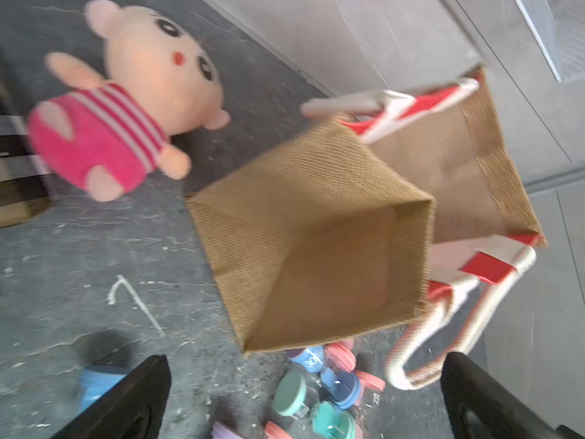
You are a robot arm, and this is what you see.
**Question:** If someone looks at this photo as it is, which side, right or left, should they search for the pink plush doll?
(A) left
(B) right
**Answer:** A

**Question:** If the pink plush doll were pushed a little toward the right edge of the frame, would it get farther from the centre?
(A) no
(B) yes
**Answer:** A

